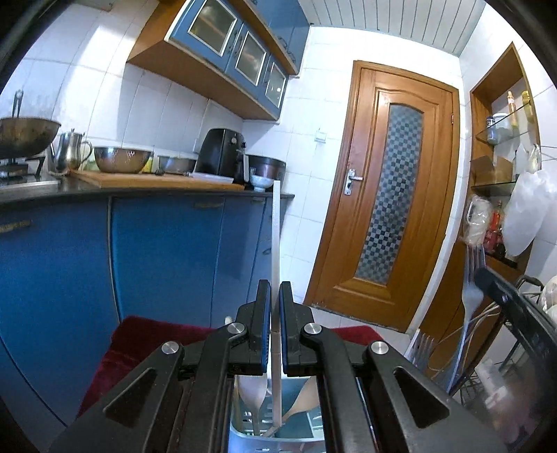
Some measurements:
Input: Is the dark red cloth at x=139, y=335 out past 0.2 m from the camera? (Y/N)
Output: Y
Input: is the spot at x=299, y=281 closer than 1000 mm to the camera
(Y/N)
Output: N
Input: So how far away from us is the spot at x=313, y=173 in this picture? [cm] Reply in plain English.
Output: The spot at x=313, y=173 is at a depth of 144.5 cm.
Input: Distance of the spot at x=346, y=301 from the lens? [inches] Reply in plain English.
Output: The spot at x=346, y=301 lies at roughly 57.7 in from the camera.
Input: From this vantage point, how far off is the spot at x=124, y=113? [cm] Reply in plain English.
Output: In this image, the depth of the spot at x=124, y=113 is roughly 66.2 cm.
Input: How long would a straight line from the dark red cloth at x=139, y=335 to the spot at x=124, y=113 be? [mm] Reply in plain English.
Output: The spot at x=124, y=113 lies at a distance from the dark red cloth at x=139, y=335 of about 922 mm.
